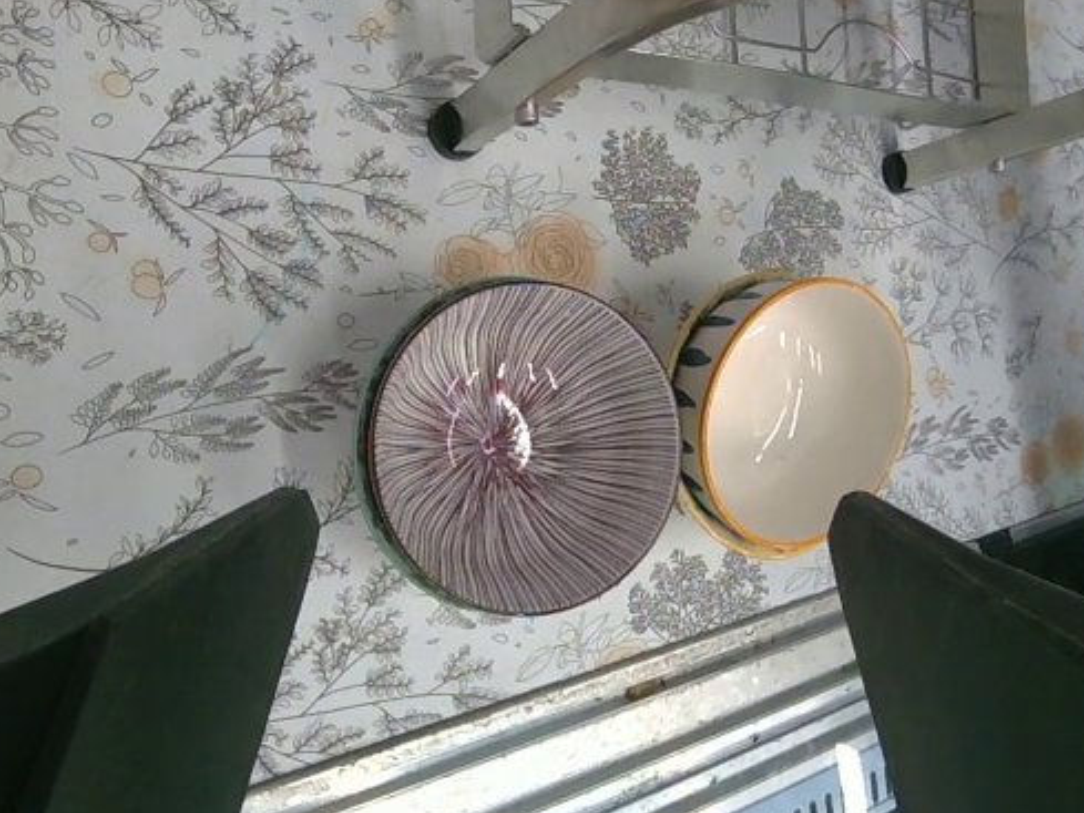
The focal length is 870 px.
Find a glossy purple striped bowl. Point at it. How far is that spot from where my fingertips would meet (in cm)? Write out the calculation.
Where the fingertips would meet: pixel (568, 499), depth ≈ 14.9 cm
Glossy purple striped bowl: pixel (519, 450), depth ≈ 33.6 cm
Forward = object depth − fingertip depth = 33.6 − 14.9 = 18.7 cm
Right of the fingertips ≈ -2.4 cm
Down from the fingertips ≈ 0.4 cm
Total distance = √(forward² + right² + down²) = √(18.7² + (-2.4)² + 0.4²) = 18.9 cm
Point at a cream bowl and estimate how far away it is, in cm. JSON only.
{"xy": [794, 368], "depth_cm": 38.2}
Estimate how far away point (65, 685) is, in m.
0.078
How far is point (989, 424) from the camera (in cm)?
51.9
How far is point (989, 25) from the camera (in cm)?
44.2
